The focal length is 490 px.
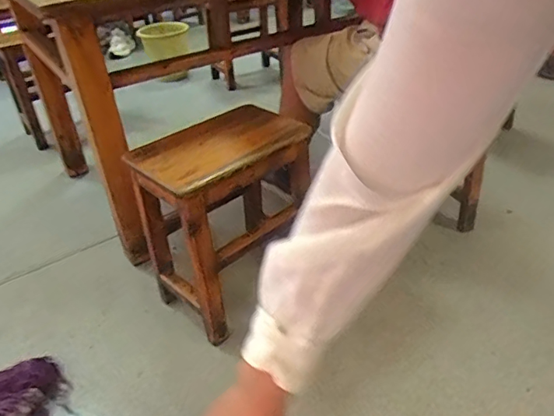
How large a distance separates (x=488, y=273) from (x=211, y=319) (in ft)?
2.648

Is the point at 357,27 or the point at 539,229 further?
the point at 539,229

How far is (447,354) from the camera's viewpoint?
45.27 inches

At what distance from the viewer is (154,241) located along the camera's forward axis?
124.1 cm

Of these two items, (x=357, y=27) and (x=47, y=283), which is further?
(x=47, y=283)

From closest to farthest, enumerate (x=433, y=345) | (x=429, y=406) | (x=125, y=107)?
(x=429, y=406)
(x=433, y=345)
(x=125, y=107)

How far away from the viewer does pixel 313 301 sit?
36.4 cm

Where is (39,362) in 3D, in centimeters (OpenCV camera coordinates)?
(-55.3, 36.0, 114.3)

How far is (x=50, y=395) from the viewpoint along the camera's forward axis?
109.3cm

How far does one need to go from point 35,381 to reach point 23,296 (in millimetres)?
418

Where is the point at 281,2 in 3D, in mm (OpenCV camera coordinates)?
(19, -893, 2138)

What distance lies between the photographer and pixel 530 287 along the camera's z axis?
1.385 meters

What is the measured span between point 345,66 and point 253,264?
57.8 centimetres

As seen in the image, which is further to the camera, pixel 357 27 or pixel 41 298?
pixel 41 298

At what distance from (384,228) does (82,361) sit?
1075 mm

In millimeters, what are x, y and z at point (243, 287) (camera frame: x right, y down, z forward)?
(-88, 206, 1280)

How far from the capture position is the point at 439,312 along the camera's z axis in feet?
4.203

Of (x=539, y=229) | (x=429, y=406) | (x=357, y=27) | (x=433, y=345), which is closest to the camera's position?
(x=429, y=406)

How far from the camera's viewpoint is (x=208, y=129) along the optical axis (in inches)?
46.29

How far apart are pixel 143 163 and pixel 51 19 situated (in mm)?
365

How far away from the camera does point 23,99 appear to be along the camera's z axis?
2.015 meters

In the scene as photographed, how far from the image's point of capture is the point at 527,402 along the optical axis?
1.037 meters

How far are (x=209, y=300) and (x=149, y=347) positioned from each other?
0.235m
